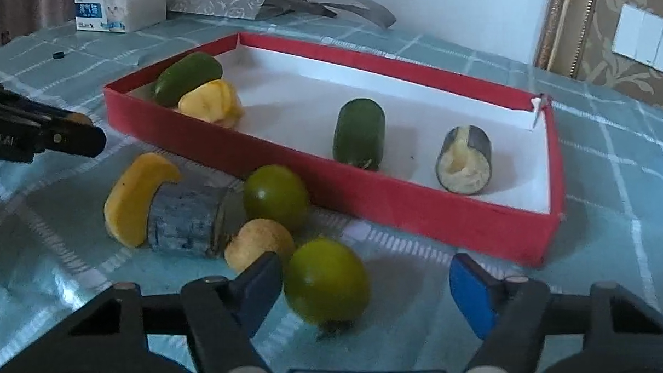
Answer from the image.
Operator: How wide is the green fruit from the gripper's point of view? Answer in mm. Format: JSON
Robot: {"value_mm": 36}
Operator: So how far away from us is the grey cut stub in this picture? Answer in mm. Format: JSON
Robot: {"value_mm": 164}
